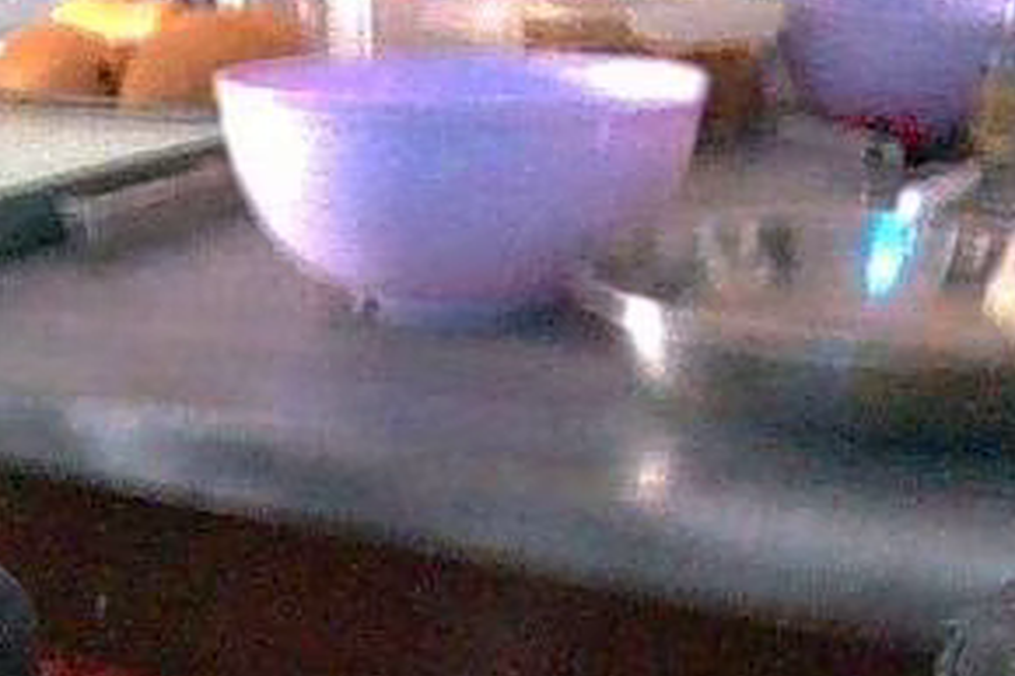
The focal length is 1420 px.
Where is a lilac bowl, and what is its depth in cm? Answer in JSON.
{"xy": [442, 180], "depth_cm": 35.8}
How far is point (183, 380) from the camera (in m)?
0.372
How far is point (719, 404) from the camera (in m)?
0.323
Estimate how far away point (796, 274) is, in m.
0.389
